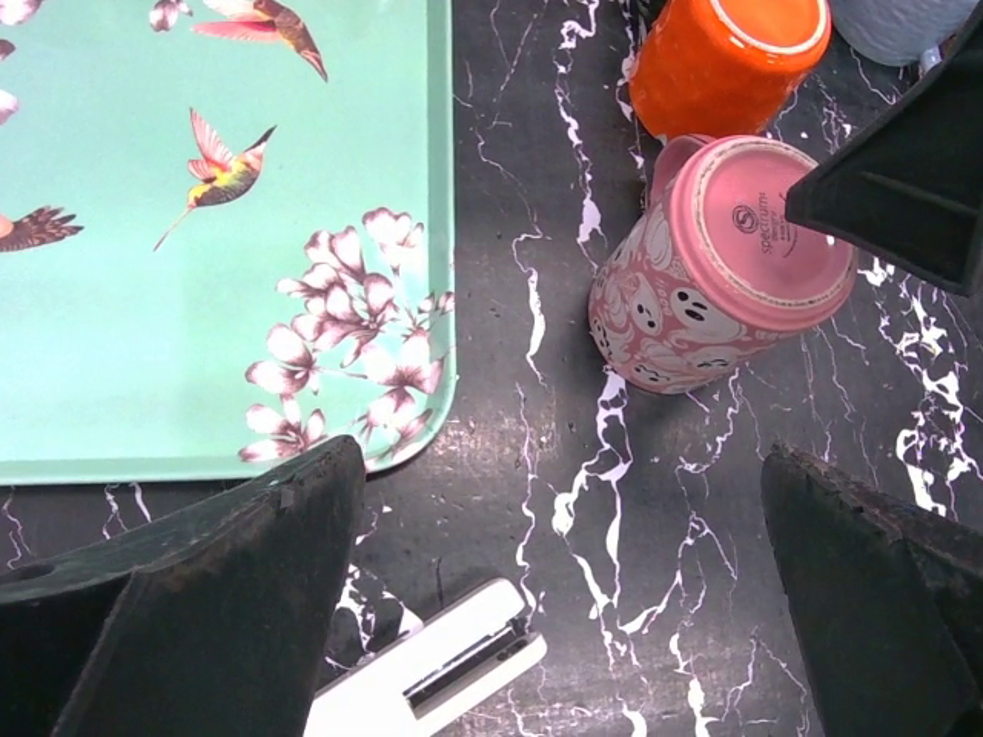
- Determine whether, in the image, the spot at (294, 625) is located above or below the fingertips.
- below
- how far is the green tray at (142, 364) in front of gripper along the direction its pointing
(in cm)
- 10.8 cm
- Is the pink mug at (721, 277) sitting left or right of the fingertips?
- right
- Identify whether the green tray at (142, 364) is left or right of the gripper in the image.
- left
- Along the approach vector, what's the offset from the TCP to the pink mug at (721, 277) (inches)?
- 4.2 in
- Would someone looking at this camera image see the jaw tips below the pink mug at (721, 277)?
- yes
